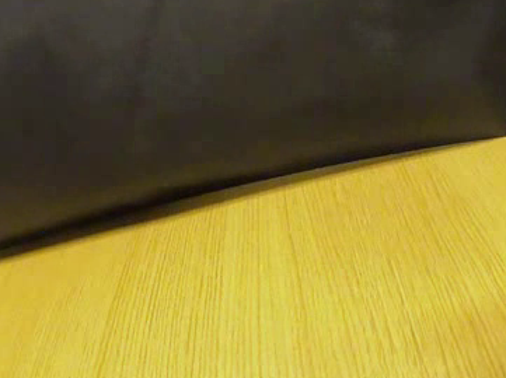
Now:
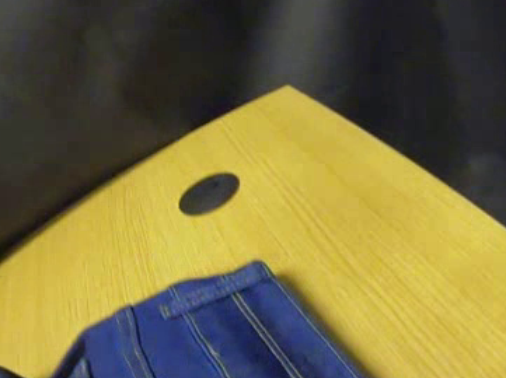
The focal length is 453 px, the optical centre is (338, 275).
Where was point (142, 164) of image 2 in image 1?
[447, 151]
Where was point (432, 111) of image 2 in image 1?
out of view
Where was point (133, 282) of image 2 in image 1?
[493, 318]
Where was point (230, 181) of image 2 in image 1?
out of view
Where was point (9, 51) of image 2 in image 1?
out of view
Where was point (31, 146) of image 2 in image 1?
[339, 75]
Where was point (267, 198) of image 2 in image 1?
out of view
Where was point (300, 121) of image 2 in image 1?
out of view
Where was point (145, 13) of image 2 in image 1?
out of view
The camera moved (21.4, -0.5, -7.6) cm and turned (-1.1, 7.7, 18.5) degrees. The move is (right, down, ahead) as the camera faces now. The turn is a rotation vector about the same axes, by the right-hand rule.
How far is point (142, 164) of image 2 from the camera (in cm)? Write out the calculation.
In image 1: (447, 151)
Lens distortion: too large to triangulate
Estimated depth: about 43.9 cm
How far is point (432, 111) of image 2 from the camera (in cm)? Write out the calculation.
In image 1: out of view, so can't triangulate
Estimated depth: about 62.5 cm
